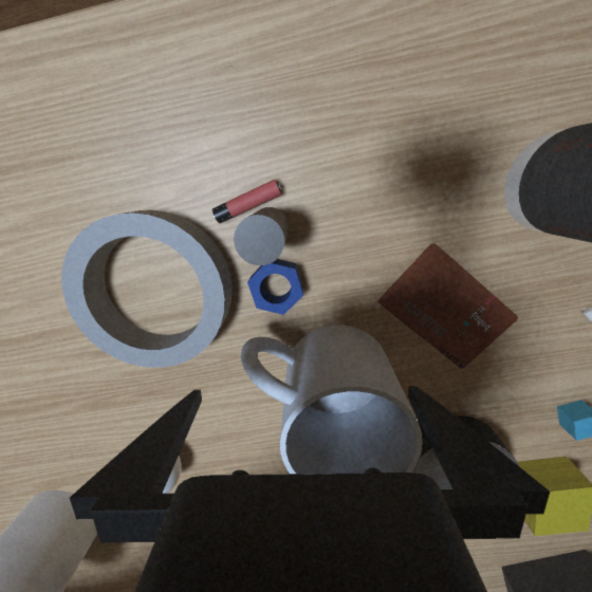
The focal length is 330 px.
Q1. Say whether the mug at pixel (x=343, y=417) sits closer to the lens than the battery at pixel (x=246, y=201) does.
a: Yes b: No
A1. b

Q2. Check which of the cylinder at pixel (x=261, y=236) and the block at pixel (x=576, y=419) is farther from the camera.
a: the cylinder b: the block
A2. b

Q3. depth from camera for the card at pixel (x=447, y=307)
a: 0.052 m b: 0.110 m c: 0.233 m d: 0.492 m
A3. c

